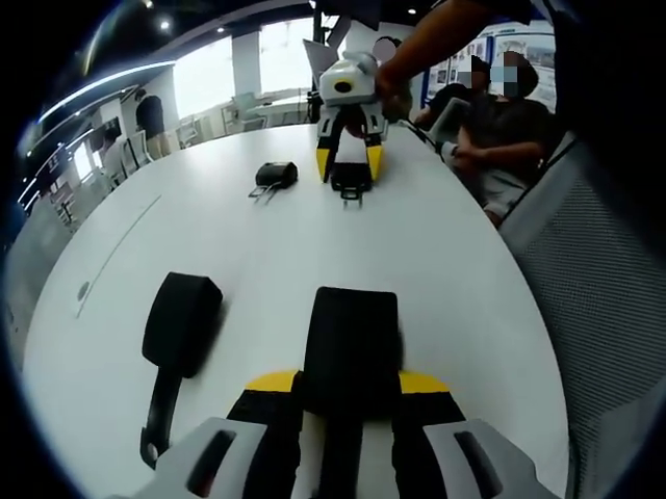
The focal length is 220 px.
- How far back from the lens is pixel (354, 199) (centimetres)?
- Approx. 24.9 cm.
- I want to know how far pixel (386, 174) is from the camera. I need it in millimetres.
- Approx. 305 mm.
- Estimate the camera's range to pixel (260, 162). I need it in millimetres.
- Approx. 354 mm.
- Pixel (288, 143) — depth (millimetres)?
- Approx. 428 mm.
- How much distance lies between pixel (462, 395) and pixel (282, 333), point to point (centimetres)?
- Approx. 12.6 cm.
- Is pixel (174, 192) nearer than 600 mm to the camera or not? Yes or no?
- Yes.
